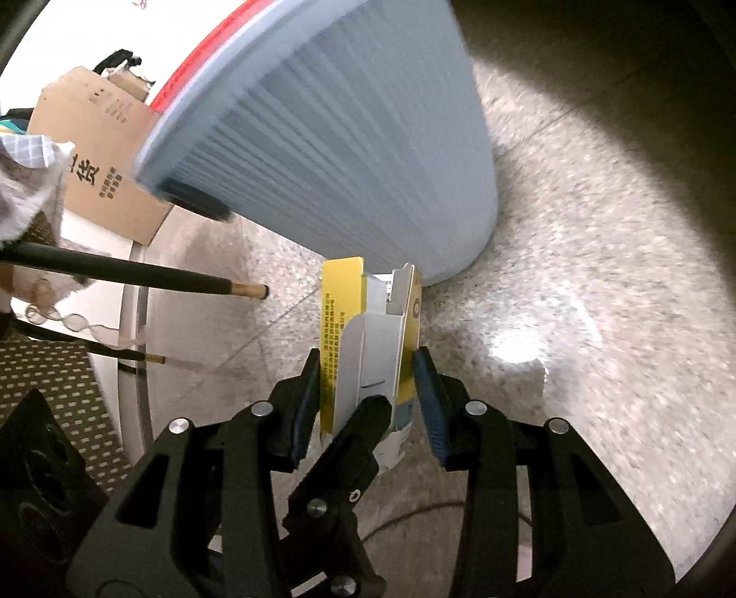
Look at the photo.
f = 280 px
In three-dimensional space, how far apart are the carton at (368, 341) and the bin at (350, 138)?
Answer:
My estimate is 8.1cm.
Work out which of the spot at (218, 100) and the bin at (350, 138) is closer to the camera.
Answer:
The nearer one is the spot at (218, 100).
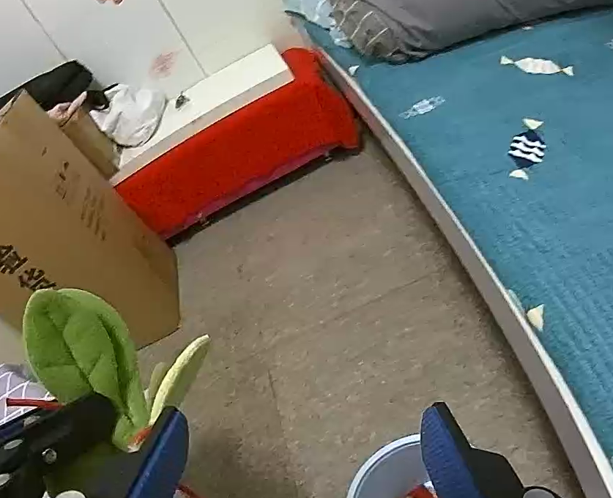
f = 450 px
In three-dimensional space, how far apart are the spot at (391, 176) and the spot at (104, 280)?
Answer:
My estimate is 93.6cm.
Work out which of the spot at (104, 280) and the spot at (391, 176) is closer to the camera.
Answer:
The nearer one is the spot at (104, 280).
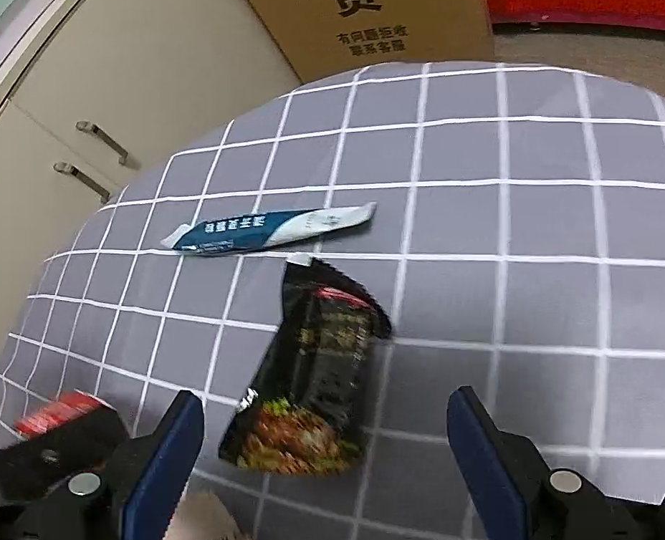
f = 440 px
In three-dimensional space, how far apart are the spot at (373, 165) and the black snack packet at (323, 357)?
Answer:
My estimate is 9.2cm.
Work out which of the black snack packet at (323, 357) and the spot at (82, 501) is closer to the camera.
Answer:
The nearer one is the spot at (82, 501).
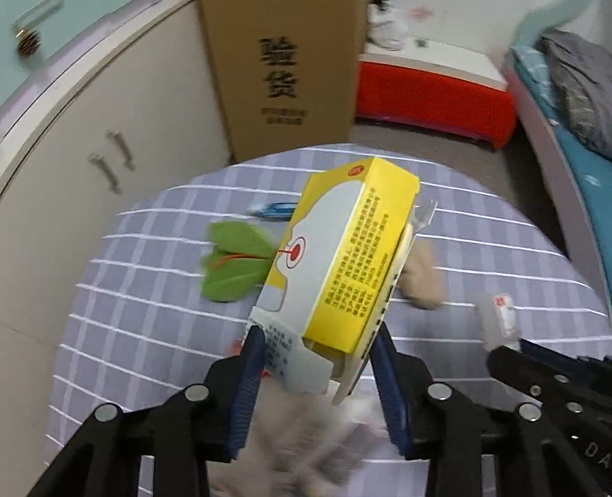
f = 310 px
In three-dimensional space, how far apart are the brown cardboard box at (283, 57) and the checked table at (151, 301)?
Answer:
My estimate is 80.8cm.
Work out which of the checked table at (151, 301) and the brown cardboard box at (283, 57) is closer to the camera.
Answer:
The nearer one is the checked table.
